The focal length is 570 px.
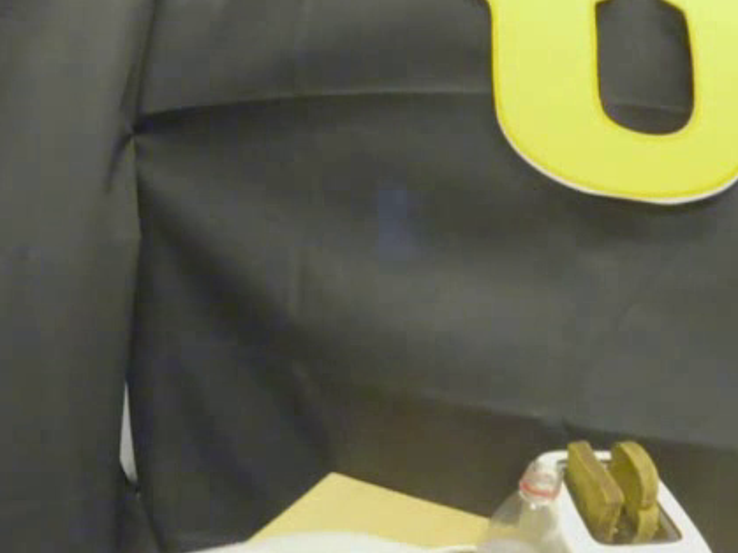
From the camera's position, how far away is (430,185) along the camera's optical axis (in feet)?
1.893

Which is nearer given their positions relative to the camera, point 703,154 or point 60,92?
point 703,154

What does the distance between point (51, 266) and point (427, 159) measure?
1.476 feet

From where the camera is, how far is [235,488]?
71.8cm

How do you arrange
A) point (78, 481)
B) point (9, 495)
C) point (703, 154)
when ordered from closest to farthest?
point (703, 154)
point (9, 495)
point (78, 481)

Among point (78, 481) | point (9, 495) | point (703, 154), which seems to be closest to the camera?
point (703, 154)

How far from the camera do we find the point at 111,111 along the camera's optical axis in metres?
0.655

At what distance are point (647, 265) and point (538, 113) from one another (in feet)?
0.628

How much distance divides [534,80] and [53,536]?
836 mm

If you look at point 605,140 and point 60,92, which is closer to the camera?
point 605,140

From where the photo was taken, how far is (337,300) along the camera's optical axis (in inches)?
24.74

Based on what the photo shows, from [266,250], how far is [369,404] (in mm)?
235

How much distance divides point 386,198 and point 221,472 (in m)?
0.482

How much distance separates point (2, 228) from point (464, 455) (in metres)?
0.591

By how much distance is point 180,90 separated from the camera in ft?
2.233

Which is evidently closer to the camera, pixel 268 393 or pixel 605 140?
pixel 605 140

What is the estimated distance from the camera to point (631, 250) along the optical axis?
49.7 cm

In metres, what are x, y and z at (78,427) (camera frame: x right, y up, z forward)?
(-0.374, -0.214, 0.632)

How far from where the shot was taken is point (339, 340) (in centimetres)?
63.1

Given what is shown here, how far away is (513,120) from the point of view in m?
0.523

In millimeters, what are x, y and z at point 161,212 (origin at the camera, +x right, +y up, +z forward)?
(-269, 102, 701)

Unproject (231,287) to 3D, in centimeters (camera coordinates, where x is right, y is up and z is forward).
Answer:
(-16.9, -1.4, 67.9)

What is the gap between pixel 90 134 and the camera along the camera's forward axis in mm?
629
